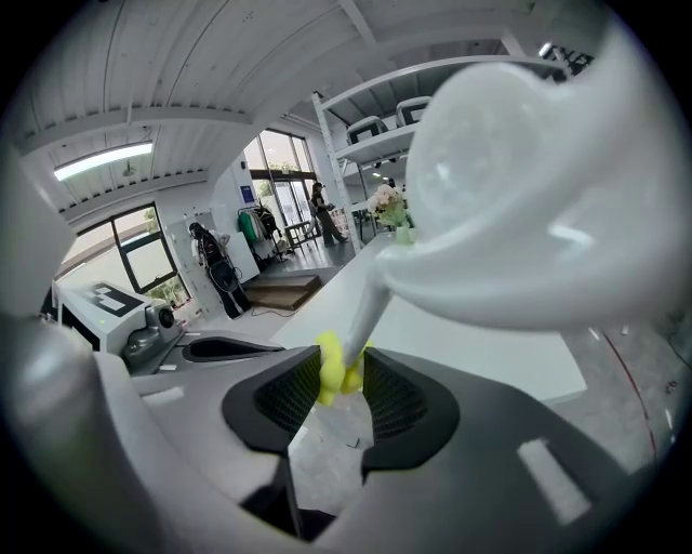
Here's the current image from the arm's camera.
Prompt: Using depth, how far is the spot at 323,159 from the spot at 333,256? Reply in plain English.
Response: Approximately 5.13 m.

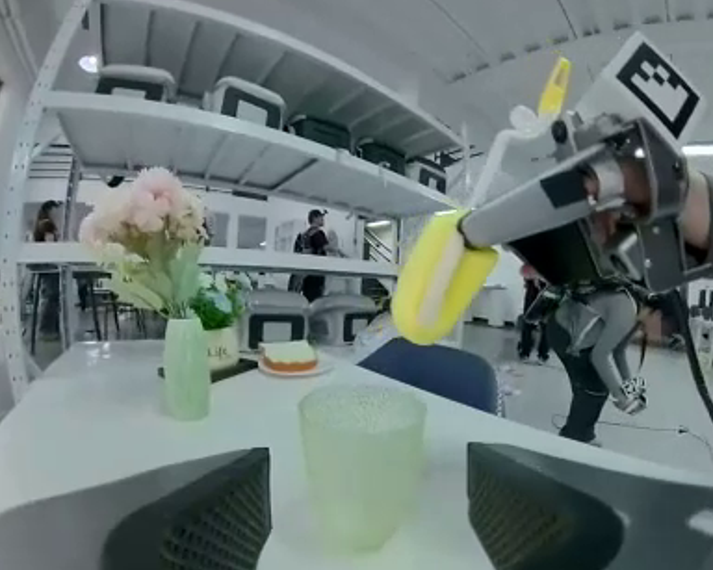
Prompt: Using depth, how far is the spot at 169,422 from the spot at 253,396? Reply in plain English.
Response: Approximately 0.13 m.

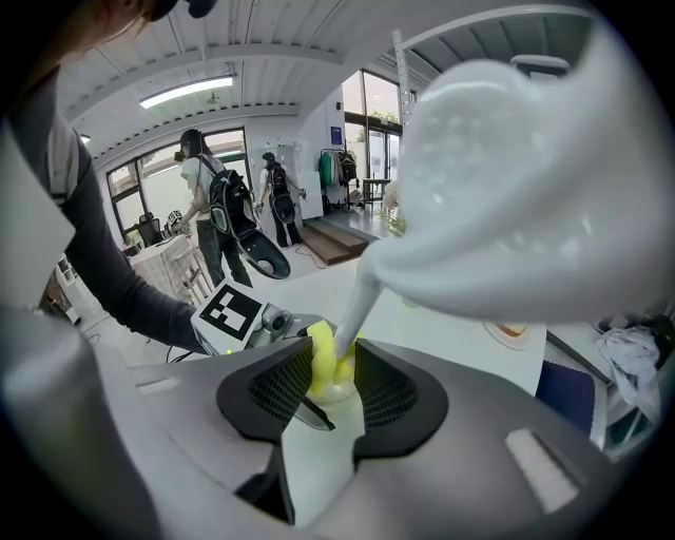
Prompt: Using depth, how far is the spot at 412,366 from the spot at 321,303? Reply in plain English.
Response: Approximately 0.34 m.

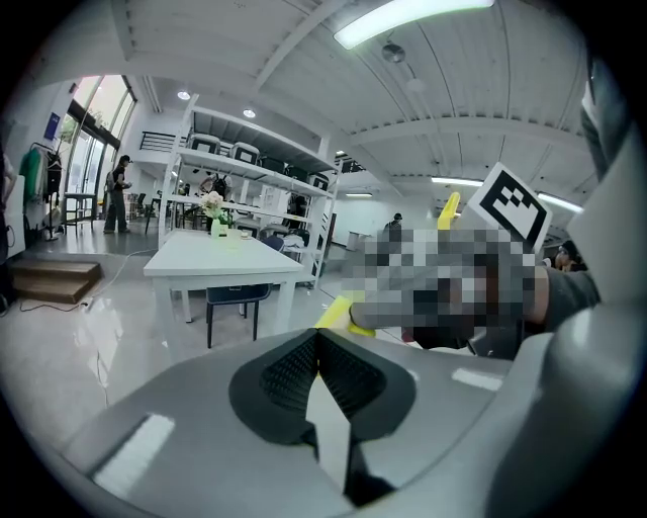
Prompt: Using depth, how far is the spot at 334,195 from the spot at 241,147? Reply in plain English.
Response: Approximately 1.32 m.

